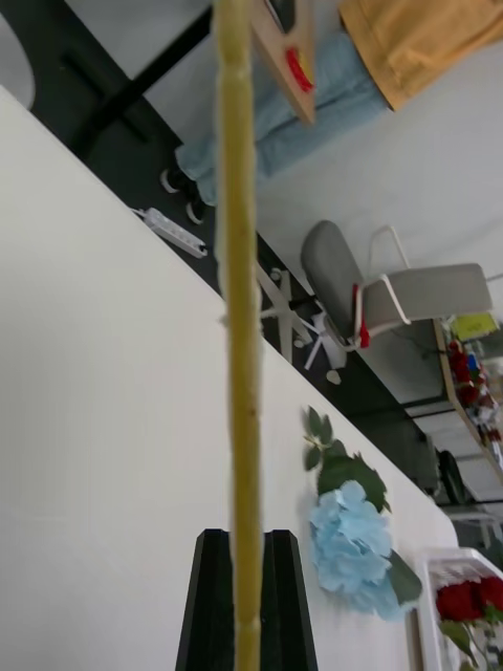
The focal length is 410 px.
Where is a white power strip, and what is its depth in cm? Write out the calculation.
Position in the image: (173, 231)
Endpoints: (139, 209), (206, 256)
Apparent span = √((206 - 139)² + (256 - 209)²) = 82 px
Actual span ≈ 34.7 cm
Depth = focal length × actual span / apparent span = 410 × 34.7 / 82 = 173.5 cm
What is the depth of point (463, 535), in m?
4.068
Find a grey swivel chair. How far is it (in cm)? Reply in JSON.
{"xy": [414, 288], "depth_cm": 178.0}
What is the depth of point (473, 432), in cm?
207.9
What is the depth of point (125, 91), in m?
1.338
